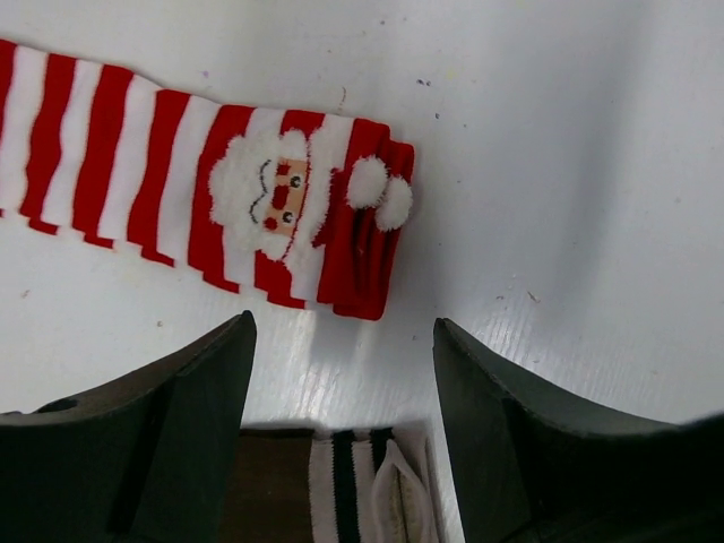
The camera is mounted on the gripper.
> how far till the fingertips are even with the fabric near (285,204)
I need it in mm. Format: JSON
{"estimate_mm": 68}
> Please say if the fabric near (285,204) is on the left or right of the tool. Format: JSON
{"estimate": "left"}
